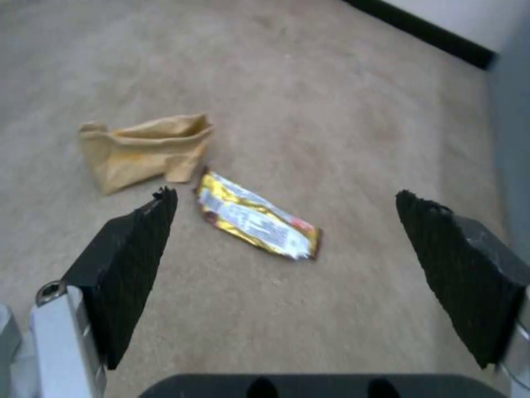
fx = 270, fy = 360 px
Measured along its longest side, the gold-silver wrapper is about 20.0 cm.
The range from the camera to the gold-silver wrapper is 40.9 cm.
In reality, the gold-silver wrapper is 6.9 cm wide.
